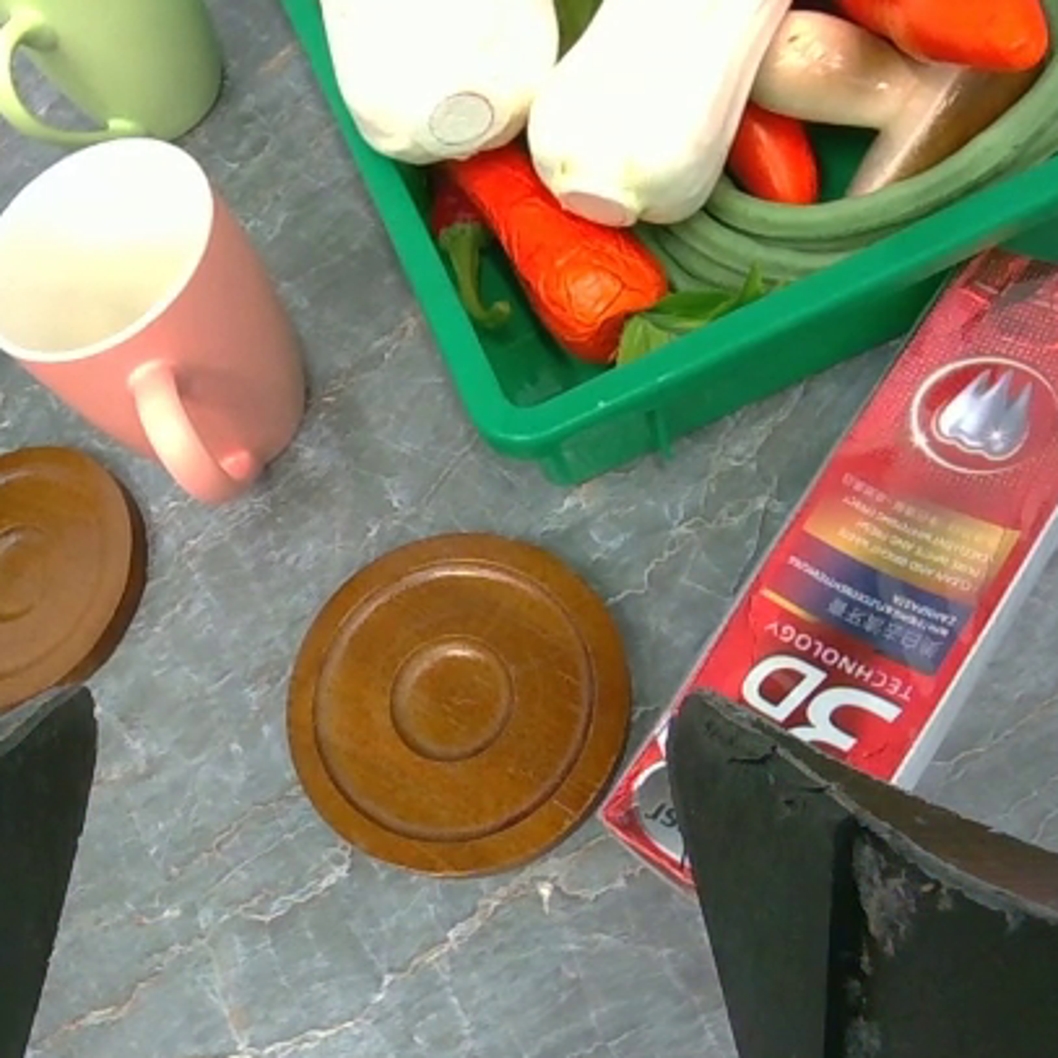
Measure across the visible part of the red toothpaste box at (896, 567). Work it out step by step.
Actual size ~ 5.8 cm
Opposite edges: (798, 503), (998, 634)
Apparent size = sqrt((998 - 798)**2 + (634 - 503)**2) = 239 px
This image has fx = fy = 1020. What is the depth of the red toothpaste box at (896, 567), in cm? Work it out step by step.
Depth = focal length * actual size / apparent size = 1020 * 5.8 / 239 = 24.8 cm
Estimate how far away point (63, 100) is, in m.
0.51
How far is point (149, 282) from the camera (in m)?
0.35
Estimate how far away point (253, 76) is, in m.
0.47
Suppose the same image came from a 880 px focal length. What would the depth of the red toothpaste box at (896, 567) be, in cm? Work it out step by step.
Depth = focal length * actual size / apparent size = 880 * 5.8 / 239 = 21.4 cm
